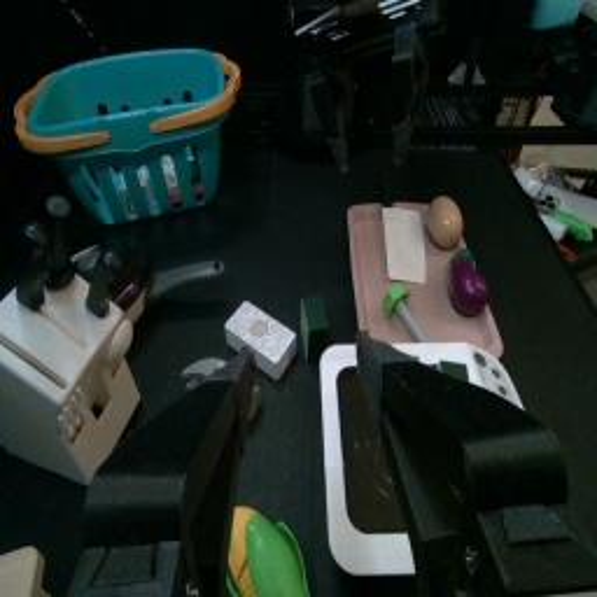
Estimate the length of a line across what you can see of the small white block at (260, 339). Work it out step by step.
Actual span ~ 7.0 cm
Edge pixels: (231, 320), (291, 360)
Apparent span = sqrt((291 - 231)**2 + (360 - 320)**2) = 72 px
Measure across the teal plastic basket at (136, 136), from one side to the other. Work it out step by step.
Actual span ~ 20.5 cm
Edge pixels: (47, 153), (225, 117)
Apparent span = sqrt((225 - 47)**2 + (153 - 117)**2) = 182 px
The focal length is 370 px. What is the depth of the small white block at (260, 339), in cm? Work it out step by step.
Distance from the camera = focal length * actual span / apparent span = 370 * 7.0 / 72 = 36.0 cm
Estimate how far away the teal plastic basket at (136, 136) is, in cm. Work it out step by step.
Distance from the camera = focal length * actual span / apparent span = 370 * 20.5 / 182 = 41.7 cm
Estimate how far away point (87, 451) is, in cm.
28.6
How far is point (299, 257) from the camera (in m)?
0.46
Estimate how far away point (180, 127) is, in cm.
43.4
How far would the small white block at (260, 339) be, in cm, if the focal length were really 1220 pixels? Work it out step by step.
Distance from the camera = focal length * actual span / apparent span = 1220 * 7.0 / 72 = 118.6 cm
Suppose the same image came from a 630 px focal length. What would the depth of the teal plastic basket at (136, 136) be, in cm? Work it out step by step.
Distance from the camera = focal length * actual span / apparent span = 630 * 20.5 / 182 = 71.0 cm
